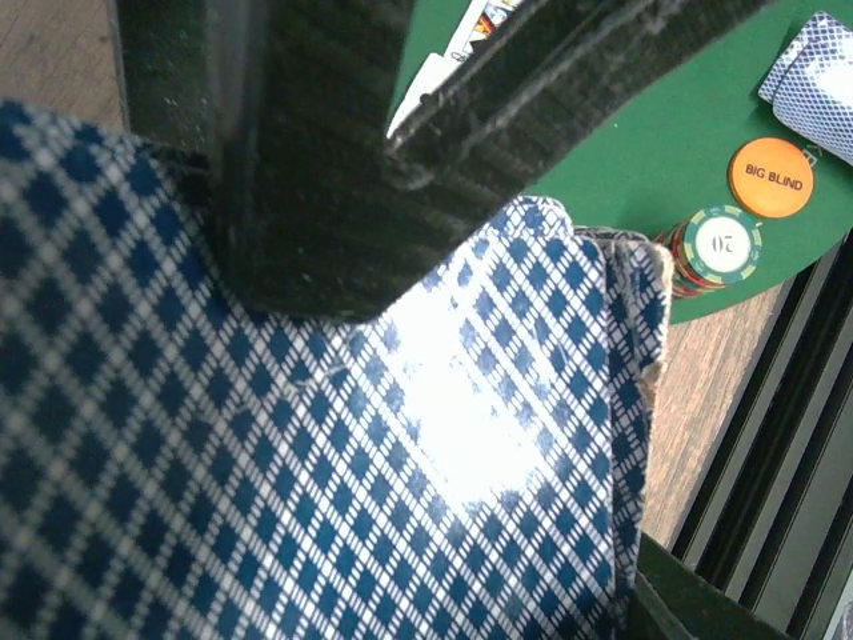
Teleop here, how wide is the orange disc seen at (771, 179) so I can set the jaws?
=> about 4.9 cm
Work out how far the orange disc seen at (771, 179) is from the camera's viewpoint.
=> about 30.3 cm
